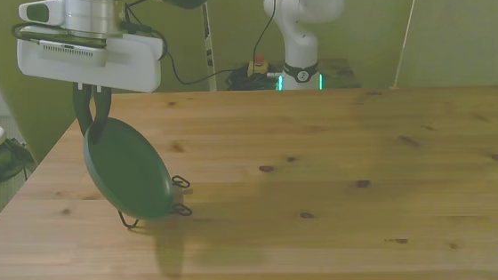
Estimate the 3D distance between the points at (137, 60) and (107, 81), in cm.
5.6
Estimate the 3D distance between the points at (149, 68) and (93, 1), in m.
0.110
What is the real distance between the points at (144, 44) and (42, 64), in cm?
15.1
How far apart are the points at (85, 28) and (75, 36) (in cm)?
2.7
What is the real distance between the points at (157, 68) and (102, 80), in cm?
8.0
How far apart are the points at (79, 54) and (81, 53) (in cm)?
0.3
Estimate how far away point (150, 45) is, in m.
0.486
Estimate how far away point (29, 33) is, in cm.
47.7
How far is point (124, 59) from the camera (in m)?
0.493
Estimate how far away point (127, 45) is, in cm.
48.4
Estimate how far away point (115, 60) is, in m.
0.492
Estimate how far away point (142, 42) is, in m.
0.483
